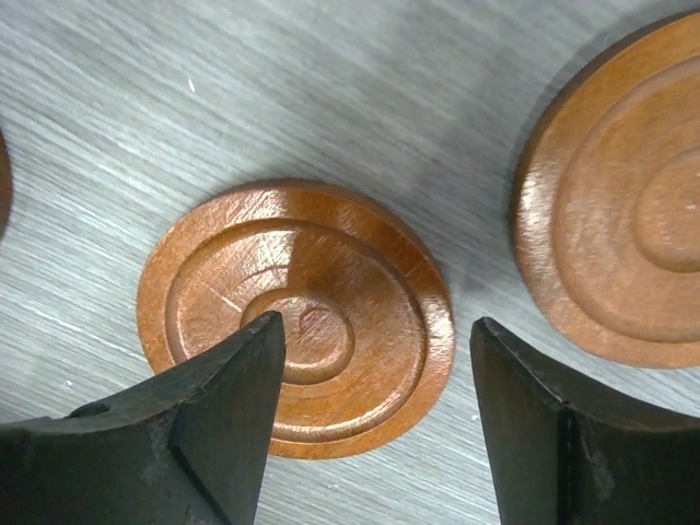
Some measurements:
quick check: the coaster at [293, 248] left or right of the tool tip Left.
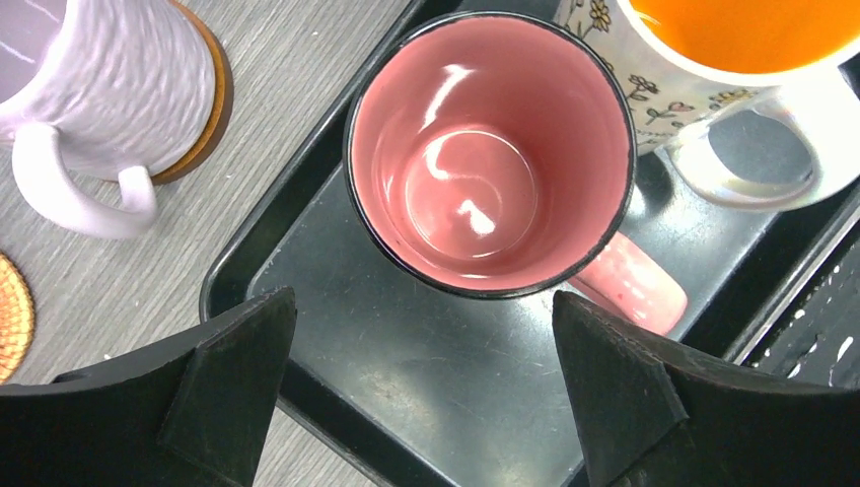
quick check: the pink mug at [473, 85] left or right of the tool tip Right.
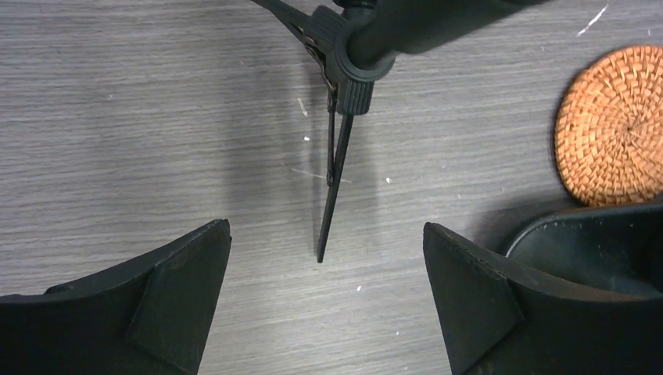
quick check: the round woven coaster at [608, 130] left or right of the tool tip Right.
